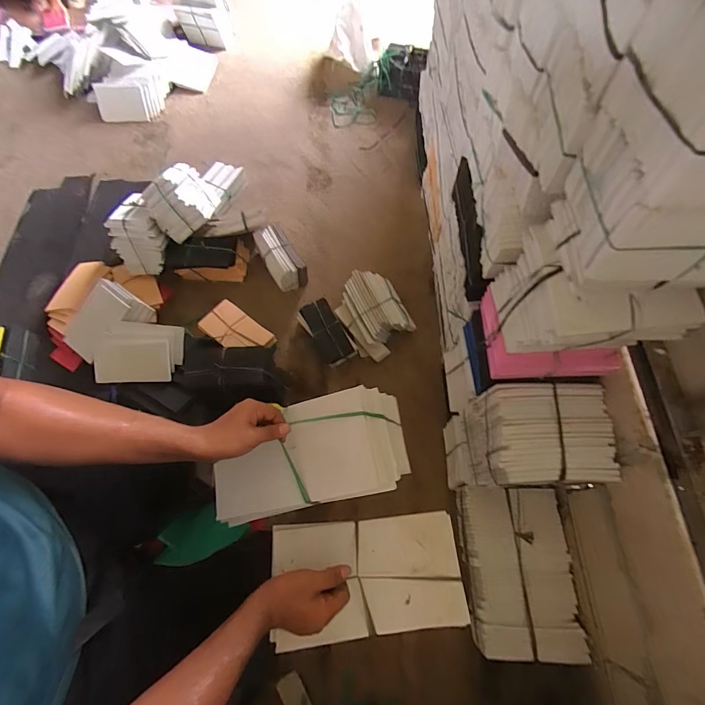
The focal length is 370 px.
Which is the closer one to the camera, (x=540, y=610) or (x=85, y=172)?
(x=540, y=610)

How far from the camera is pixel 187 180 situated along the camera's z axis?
147.3 centimetres

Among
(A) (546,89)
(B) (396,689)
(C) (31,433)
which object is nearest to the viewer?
(C) (31,433)

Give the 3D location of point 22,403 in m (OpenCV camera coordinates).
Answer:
(-0.361, 0.056, 0.406)

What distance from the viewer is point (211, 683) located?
1.310 feet

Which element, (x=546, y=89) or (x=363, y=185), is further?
(x=363, y=185)

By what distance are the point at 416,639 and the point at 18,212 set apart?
2447 millimetres

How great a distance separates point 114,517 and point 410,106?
2216mm

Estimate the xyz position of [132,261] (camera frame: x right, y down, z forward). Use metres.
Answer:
(-0.912, -0.378, 1.540)

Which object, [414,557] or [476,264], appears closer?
[414,557]

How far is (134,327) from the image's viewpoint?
1.421 m

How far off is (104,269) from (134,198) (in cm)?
32.7

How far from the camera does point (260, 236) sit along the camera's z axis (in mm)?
1571

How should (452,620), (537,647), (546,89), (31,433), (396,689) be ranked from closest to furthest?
1. (31,433)
2. (452,620)
3. (546,89)
4. (537,647)
5. (396,689)

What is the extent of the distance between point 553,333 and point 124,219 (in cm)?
154.1

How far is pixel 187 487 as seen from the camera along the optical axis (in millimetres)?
1117

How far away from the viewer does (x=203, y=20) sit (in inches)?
79.98

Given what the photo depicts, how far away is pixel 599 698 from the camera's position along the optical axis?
958mm

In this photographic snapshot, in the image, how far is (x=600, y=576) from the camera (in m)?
0.989

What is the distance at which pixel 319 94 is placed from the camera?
6.831ft

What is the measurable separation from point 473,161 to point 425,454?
1013mm

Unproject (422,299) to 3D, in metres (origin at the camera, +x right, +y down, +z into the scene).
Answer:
(0.316, -0.237, 1.670)

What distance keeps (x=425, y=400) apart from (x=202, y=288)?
42.17 inches
